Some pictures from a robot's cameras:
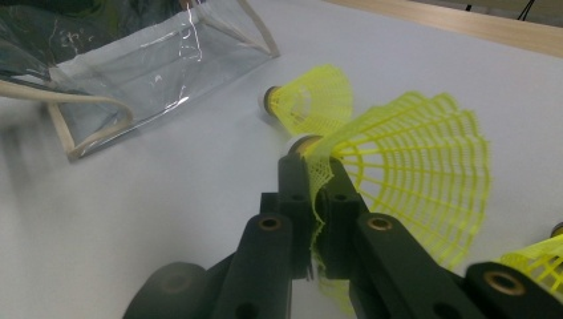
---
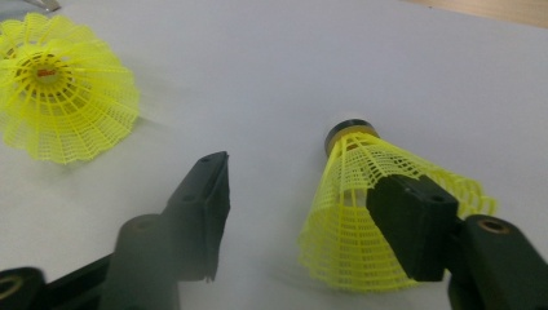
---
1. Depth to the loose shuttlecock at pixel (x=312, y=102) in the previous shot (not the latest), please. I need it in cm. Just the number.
24.5
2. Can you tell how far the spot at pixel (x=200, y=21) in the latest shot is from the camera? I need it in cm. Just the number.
24.3
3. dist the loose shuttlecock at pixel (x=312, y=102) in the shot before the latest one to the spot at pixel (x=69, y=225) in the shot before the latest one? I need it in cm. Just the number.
21.6
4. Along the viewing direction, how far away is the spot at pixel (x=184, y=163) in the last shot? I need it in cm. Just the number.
15.9
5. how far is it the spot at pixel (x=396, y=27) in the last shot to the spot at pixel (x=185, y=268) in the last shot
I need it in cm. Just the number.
23.8
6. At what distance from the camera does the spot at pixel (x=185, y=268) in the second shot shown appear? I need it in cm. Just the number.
7.0
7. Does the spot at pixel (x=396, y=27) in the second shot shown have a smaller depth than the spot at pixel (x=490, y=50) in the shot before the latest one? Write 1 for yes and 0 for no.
1
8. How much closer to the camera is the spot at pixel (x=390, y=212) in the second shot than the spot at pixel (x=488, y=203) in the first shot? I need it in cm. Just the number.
9.4
